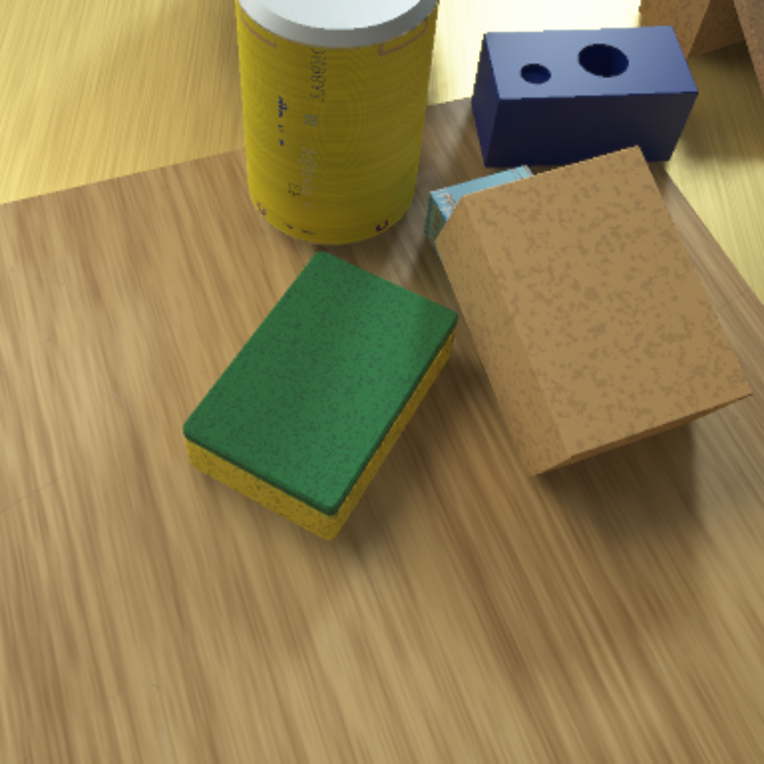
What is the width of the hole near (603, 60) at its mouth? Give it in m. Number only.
0.02
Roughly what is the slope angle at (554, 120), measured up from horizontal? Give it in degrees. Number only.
90
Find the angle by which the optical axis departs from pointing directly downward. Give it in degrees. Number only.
33
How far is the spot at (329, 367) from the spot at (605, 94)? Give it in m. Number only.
0.18
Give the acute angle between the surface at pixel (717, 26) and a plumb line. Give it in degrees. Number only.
0
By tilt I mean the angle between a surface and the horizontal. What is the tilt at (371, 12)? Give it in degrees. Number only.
0
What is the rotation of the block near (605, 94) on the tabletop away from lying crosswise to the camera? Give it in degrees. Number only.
5
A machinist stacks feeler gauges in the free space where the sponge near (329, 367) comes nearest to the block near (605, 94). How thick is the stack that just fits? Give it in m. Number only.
0.10
